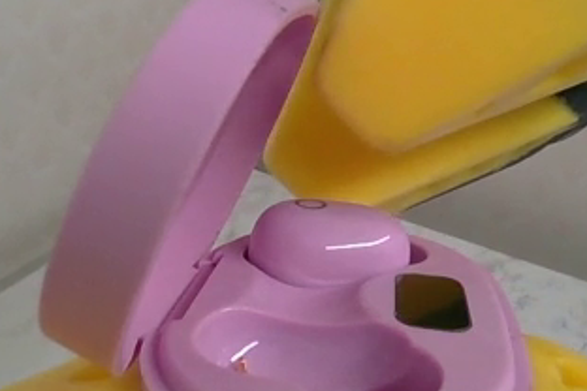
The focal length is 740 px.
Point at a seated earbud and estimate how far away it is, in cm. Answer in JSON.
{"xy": [305, 243], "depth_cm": 9.0}
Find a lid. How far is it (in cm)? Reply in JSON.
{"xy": [179, 145], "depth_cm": 6.5}
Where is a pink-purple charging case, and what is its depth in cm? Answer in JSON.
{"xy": [335, 365], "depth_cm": 7.8}
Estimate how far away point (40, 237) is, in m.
0.722
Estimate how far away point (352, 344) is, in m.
0.078
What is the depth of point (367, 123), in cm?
9.1
